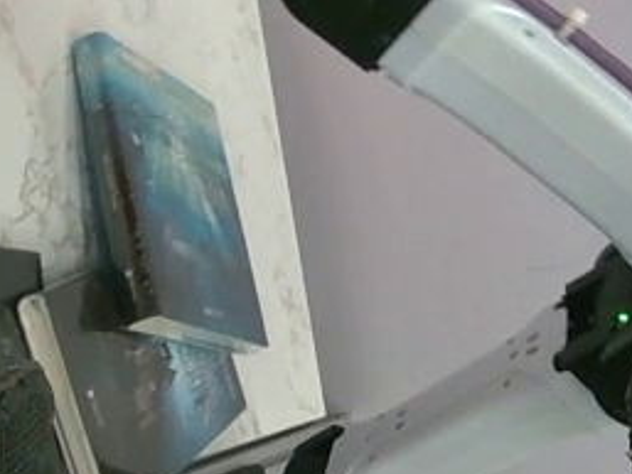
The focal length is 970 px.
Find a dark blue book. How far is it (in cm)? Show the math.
Position in the image: (163, 192)
Edge pixels: (131, 53), (196, 341)
Size in pixels = sqrt((196 - 131)^2 + (341 - 53)^2) = 295 px
Actual size: about 21.9 cm
Depth = focal length * actual size / size in pixels = 970 * 21.9 / 295 = 72.0 cm
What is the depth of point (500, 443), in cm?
53.8
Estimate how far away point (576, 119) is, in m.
0.410
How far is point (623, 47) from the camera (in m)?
0.886
